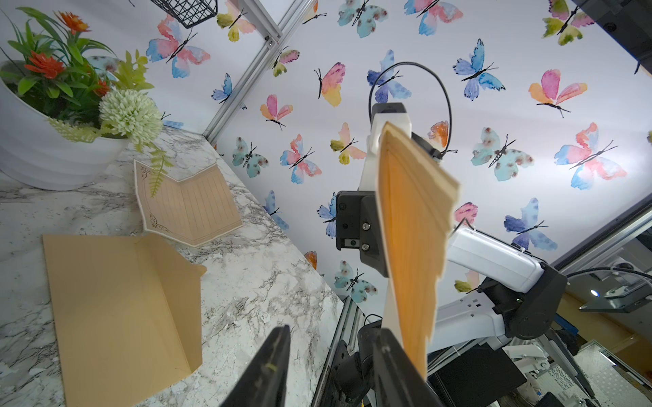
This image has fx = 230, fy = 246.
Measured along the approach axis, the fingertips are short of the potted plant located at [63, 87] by 23 cm.
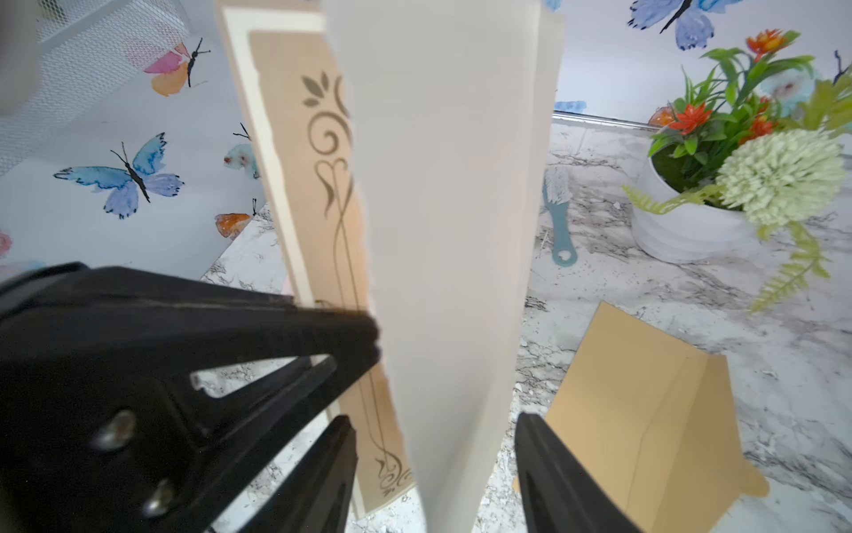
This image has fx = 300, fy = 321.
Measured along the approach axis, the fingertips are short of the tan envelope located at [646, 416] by 14 cm.
